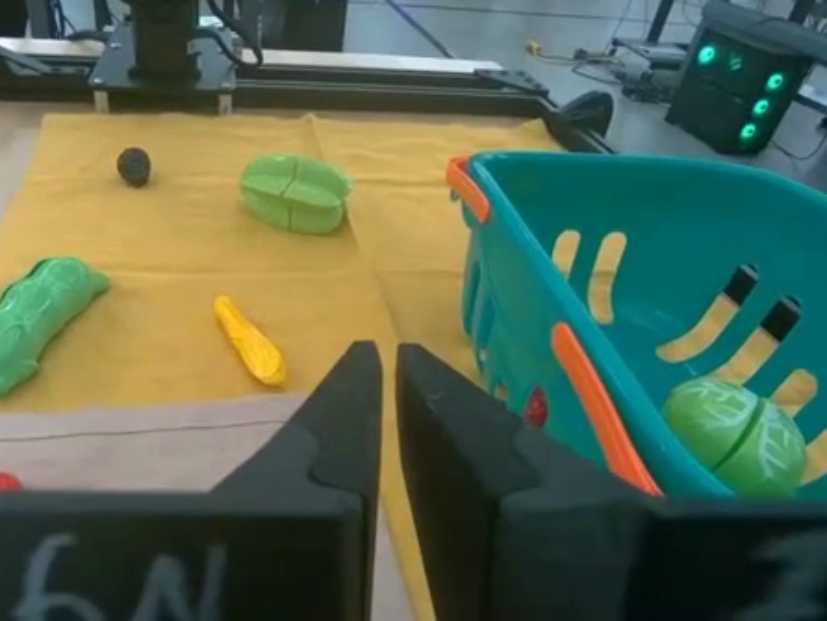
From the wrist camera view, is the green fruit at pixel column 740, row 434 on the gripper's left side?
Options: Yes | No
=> No
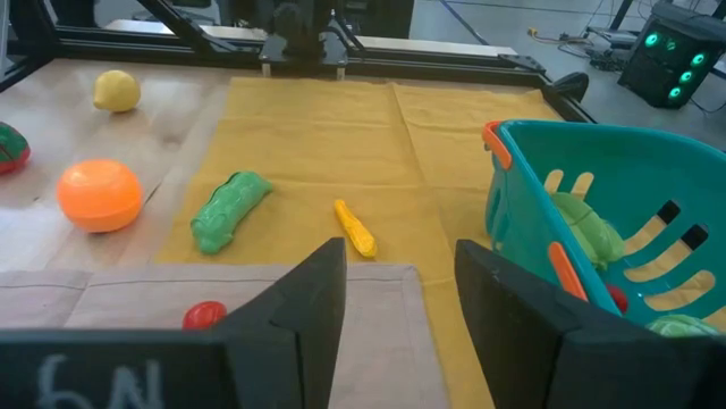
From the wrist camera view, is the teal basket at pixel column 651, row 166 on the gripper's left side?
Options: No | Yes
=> No
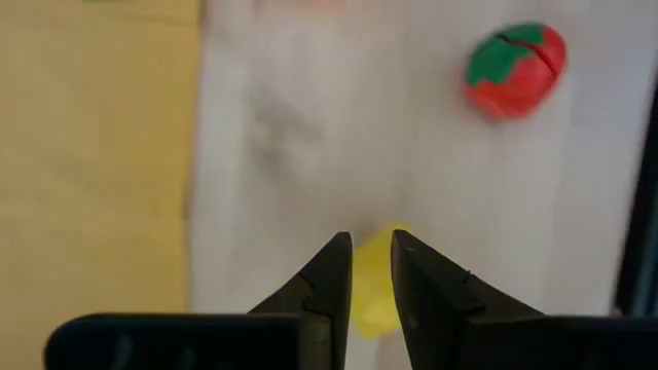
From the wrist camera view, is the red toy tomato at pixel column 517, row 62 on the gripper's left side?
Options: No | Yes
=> No
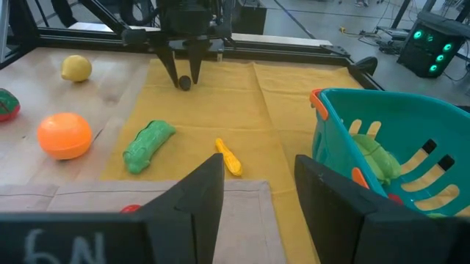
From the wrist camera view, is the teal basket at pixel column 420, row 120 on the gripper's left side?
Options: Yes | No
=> No
